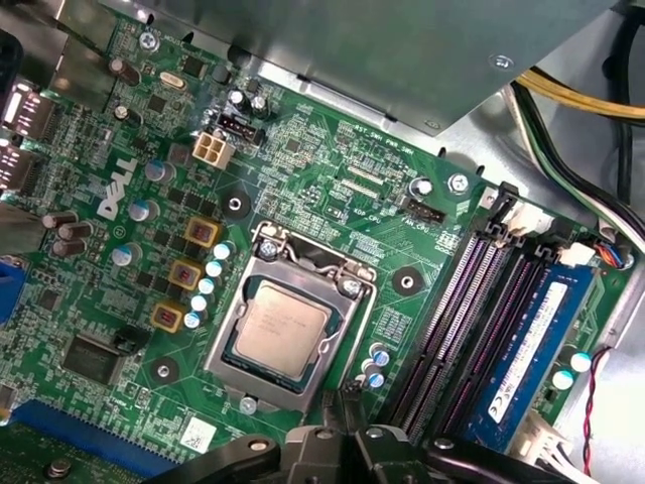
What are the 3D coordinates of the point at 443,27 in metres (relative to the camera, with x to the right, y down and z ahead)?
(0.027, -0.048, 0.086)

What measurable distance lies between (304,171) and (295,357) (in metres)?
0.07

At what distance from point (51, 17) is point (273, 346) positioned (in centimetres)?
13.5

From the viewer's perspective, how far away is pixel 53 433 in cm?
15.5

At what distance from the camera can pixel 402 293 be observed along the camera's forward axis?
0.16 meters

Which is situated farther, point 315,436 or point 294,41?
point 294,41

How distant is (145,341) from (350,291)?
0.09 m

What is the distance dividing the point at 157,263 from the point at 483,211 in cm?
13.2

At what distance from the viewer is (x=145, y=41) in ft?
0.50

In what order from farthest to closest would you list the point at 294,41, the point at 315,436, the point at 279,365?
the point at 279,365
the point at 294,41
the point at 315,436

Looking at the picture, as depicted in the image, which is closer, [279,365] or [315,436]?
[315,436]

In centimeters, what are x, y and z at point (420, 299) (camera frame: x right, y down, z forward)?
(4.0, 2.1, 16.0)

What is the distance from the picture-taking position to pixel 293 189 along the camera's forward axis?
0.16m

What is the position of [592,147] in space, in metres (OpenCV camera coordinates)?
(0.113, -0.042, 0.165)

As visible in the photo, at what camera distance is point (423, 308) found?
0.527 ft

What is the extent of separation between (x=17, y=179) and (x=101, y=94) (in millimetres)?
47

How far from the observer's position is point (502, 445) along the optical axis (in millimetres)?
132

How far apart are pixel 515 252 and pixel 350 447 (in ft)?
0.32

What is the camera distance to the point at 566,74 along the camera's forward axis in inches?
6.42

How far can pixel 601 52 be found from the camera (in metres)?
0.16

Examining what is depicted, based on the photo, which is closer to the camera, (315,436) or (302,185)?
(315,436)

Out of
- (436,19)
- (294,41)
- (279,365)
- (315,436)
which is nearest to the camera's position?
(436,19)

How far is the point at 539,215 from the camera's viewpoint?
0.14 meters
